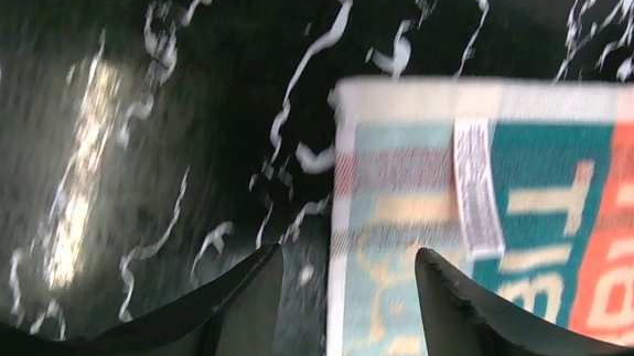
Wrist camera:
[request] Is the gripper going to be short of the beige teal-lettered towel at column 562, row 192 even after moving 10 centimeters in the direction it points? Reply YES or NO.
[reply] NO
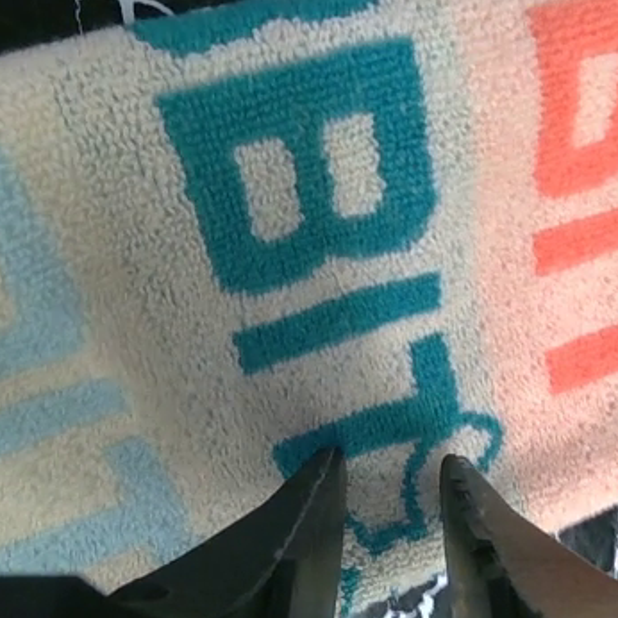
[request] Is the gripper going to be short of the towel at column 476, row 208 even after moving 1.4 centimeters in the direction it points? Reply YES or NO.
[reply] YES
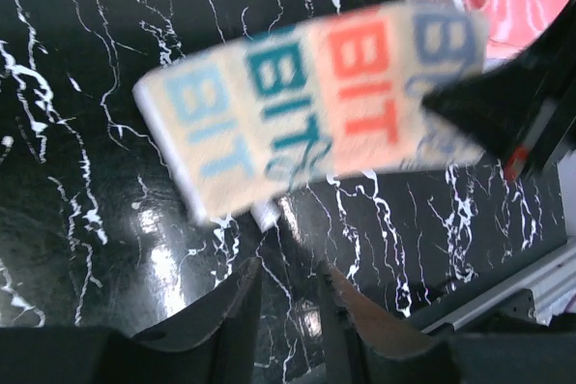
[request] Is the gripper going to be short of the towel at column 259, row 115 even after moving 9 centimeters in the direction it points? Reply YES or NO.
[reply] YES
